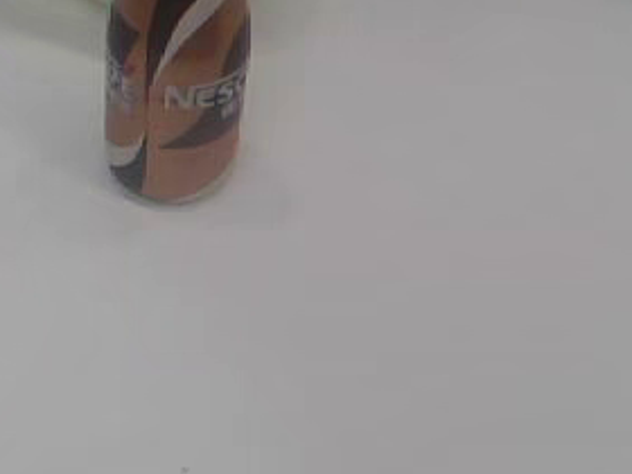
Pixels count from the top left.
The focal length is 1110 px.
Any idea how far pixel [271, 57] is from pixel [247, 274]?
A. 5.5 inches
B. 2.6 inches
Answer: A
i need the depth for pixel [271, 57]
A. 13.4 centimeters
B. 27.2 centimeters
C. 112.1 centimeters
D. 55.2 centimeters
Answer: D
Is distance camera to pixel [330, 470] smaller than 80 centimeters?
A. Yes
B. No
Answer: A
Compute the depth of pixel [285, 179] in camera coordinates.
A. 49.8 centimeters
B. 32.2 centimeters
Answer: A
